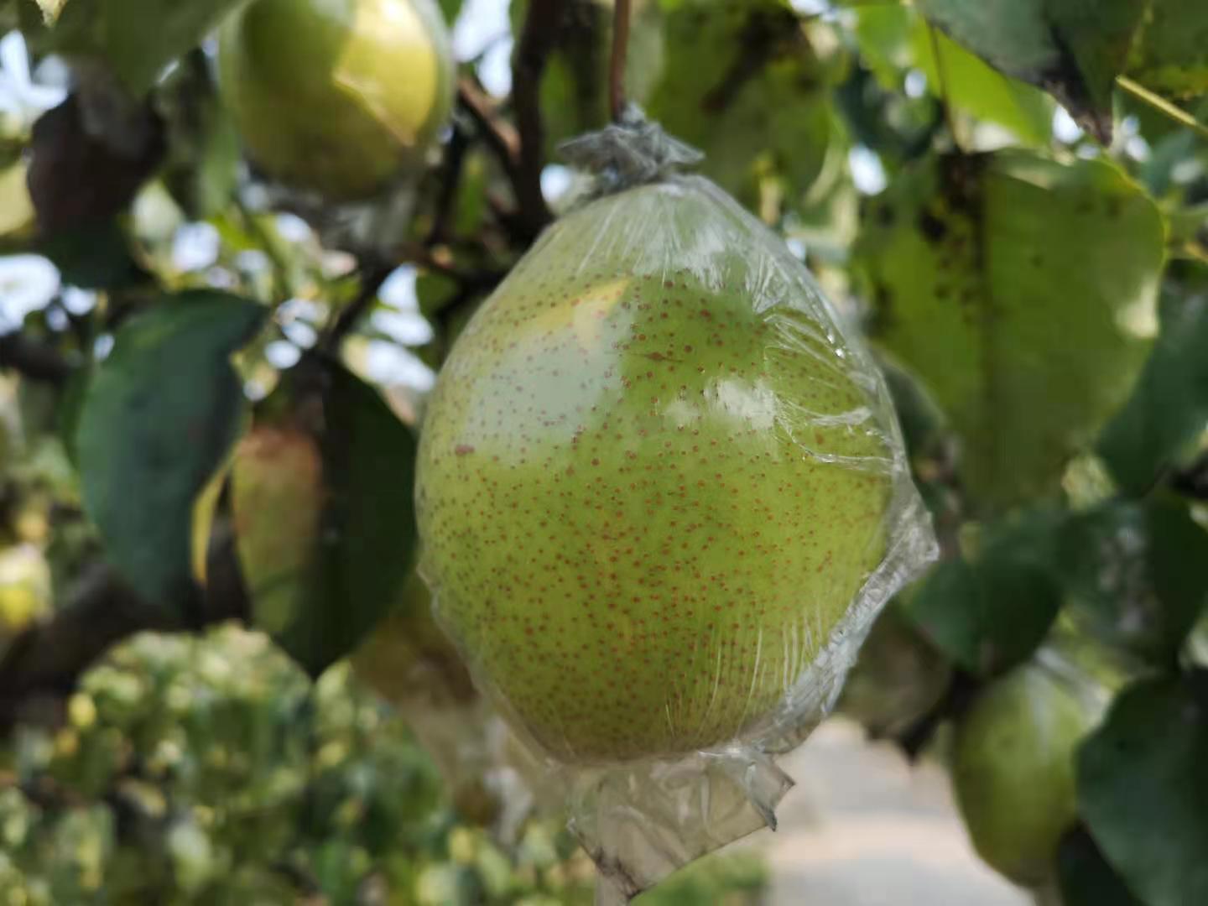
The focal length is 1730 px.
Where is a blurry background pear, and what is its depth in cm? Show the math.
Location: (1024, 762)
Endpoints: (1002, 873), (1049, 649)
Size in the image = √((1049 - 1002)² + (873 - 649)²) = 229 px
Actual size ≈ 7.2 cm
Distance from the camera = focal length · actual size / size in the image = 1730 · 7.2 / 229 = 54.4 cm
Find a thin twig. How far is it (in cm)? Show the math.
Location: (944, 85)
Endpoints: (929, 23), (958, 151)
Size in the image = √((958 - 929)² + (151 - 23)²) = 131 px
Actual size ≈ 3.4 cm
Distance from the camera = focal length · actual size / size in the image = 1730 · 3.4 / 131 = 44.9 cm
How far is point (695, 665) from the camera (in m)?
0.343
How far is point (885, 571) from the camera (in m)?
0.371
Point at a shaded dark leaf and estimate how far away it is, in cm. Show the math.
Location: (161, 434)
Endpoints: (132, 584), (192, 291)
Size in the image = √((192 - 132)² + (584 - 291)²) = 299 px
Actual size ≈ 7.8 cm
Distance from the camera = focal length · actual size / size in the image = 1730 · 7.8 / 299 = 45.1 cm
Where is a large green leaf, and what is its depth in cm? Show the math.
Location: (1015, 304)
Endpoints: (993, 156), (1043, 492)
Size in the image = √((1043 - 993)² + (492 - 156)²) = 340 px
Actual size ≈ 8.8 cm
Distance from the camera = focal length · actual size / size in the image = 1730 · 8.8 / 340 = 44.8 cm
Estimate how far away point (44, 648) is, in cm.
71.5
